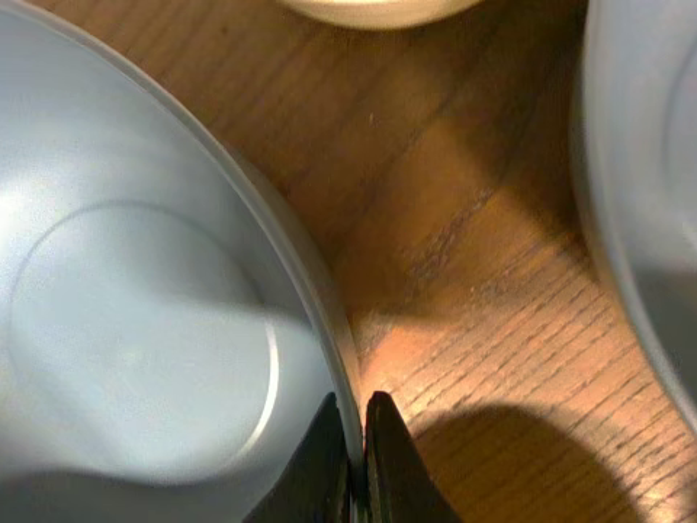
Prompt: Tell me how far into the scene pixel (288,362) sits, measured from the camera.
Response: 13.2 cm

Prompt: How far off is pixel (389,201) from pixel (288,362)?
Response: 5.3 cm

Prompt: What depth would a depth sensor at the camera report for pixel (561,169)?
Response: 12.3 cm

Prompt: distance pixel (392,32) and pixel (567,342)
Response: 9.7 cm

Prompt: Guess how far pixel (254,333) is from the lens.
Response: 13.4 cm

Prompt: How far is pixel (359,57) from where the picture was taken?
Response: 12.9 cm

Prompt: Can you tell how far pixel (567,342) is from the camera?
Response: 12.7 cm

